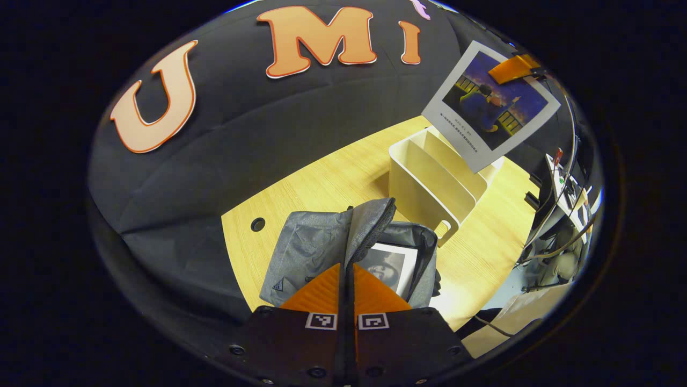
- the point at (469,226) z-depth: 15.5in.
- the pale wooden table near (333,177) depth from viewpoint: 23.7in.
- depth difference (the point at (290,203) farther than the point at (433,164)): 6.8in.
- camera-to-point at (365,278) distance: 4.5in.
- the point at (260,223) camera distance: 20.1in.
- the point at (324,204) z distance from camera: 20.9in.
